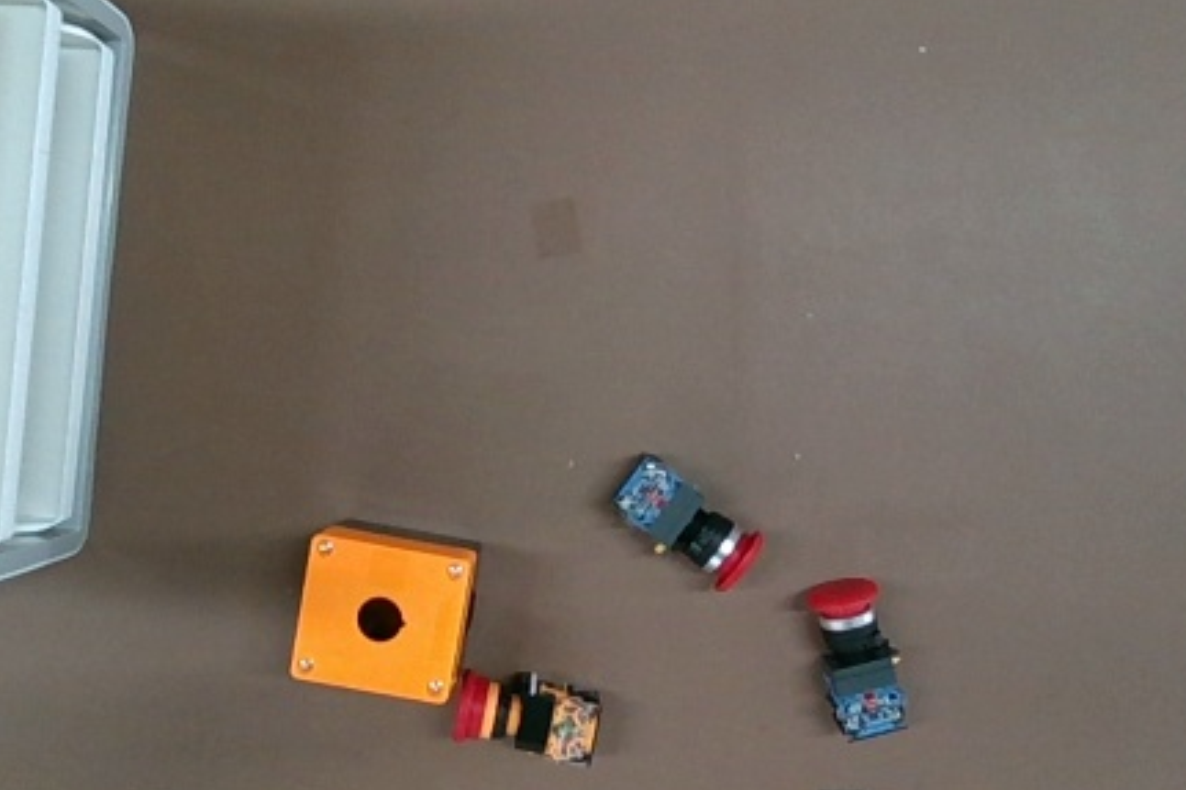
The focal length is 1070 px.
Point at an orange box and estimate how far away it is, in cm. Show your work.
Location: (386, 598)
Edge pixels: (300, 598), (465, 627)
Size in the image = sqrt((465 - 300)^2 + (627 - 598)^2) = 168 px
Actual size ≈ 8.1 cm
Depth = focal length * actual size / size in the image = 1070 * 8.1 / 168 = 51.6 cm
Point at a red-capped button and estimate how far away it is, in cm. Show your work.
Location: (846, 598)
Edge pixels: (804, 598), (876, 598)
Size in the image = 876 - 804 = 72 px
Actual size ≈ 3.6 cm
Depth = focal length * actual size / size in the image = 1070 * 3.6 / 72 = 53.5 cm
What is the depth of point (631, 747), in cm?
57.5
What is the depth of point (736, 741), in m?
0.575
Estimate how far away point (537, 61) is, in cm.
56.0
